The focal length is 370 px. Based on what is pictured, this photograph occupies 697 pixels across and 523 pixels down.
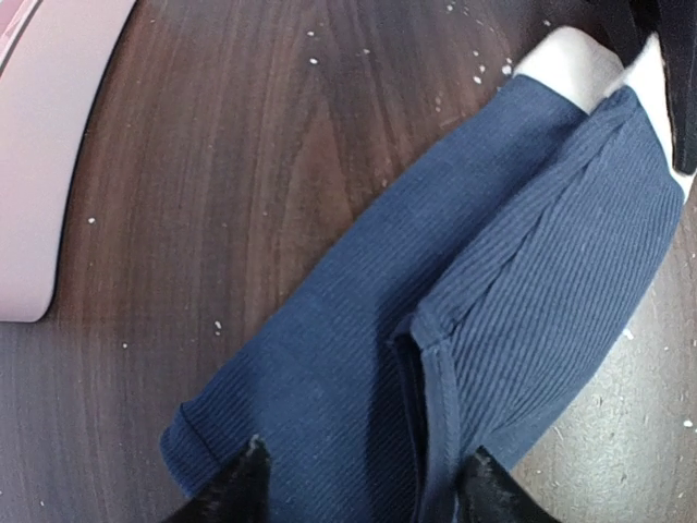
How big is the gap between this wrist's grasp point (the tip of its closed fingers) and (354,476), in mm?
25

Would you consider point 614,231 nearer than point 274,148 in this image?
Yes

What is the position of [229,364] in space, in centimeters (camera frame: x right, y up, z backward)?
(-4.9, -3.5, -13.1)

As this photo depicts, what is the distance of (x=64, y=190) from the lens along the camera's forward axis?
0.564ft

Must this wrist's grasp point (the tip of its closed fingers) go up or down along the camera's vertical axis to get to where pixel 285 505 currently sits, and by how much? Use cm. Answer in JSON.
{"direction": "down", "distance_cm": 3.2}

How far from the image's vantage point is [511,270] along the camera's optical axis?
0.09 metres

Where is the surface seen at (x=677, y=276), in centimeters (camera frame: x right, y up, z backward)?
(12.8, -0.1, -10.8)

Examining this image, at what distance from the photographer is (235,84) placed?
0.17 meters

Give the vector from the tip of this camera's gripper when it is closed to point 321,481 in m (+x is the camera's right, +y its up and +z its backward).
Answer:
(-0.014, -0.020, -0.021)

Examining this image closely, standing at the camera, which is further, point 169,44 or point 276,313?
point 169,44

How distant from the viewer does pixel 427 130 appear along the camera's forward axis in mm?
139

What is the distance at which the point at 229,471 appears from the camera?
0.243ft

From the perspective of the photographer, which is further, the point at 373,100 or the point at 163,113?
the point at 163,113

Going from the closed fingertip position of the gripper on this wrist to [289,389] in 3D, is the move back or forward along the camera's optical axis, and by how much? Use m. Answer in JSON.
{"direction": "forward", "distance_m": 0.030}

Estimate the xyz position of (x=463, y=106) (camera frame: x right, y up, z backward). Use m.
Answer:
(0.044, 0.070, -0.138)

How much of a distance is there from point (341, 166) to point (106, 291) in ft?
0.45

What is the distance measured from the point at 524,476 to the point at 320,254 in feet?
0.37

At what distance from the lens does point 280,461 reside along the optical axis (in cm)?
11.9

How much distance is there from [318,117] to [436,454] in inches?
5.42

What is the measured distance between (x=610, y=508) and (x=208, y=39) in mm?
309

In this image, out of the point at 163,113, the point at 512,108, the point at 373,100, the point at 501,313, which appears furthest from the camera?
the point at 163,113

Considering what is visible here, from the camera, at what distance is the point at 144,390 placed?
146mm

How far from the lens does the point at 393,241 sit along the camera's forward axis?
0.13 meters

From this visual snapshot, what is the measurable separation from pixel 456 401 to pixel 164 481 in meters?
0.14

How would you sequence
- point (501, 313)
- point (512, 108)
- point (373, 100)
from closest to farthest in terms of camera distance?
point (501, 313) → point (512, 108) → point (373, 100)

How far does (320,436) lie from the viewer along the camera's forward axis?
118 mm

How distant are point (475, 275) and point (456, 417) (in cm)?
3.7
